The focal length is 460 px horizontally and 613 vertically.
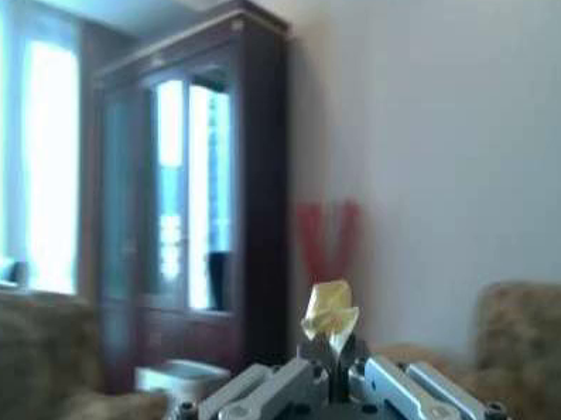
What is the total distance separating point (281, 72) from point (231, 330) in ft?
3.834

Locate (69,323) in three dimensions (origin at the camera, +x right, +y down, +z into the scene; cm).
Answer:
(-68.0, 27.4, 152.4)

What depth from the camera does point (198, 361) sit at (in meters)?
2.664

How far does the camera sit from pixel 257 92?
2.604 m

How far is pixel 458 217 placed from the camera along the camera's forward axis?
2.120m

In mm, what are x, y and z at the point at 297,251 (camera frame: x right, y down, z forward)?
(105, 181, 2741)

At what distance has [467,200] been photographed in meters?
2.094

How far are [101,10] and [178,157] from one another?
120.0 cm

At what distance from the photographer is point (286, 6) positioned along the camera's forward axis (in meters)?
2.899

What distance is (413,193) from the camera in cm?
227.0

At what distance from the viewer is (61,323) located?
1.501 meters

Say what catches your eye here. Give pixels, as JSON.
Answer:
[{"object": "yellow scrap", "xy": [328, 310]}]

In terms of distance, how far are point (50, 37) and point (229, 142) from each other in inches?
73.00

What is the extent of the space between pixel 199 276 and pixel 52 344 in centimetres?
130.1

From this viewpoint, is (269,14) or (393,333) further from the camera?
(269,14)

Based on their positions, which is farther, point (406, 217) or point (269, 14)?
point (269, 14)

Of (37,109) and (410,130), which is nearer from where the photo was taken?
(410,130)

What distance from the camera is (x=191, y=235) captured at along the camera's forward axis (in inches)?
110.22
